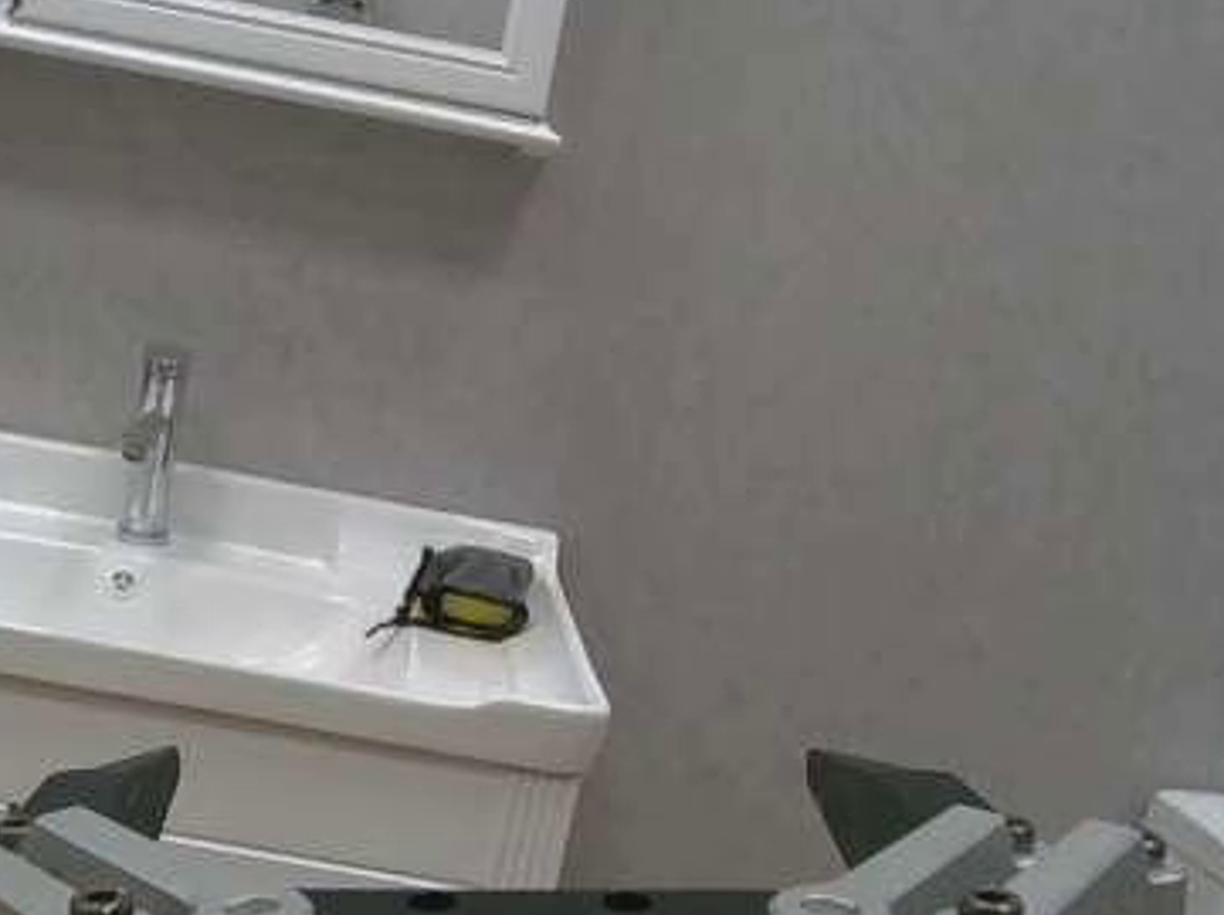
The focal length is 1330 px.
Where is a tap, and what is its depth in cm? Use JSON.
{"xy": [150, 442], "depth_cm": 124.9}
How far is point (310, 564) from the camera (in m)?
1.32
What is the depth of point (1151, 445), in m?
1.34
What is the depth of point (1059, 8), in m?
1.27
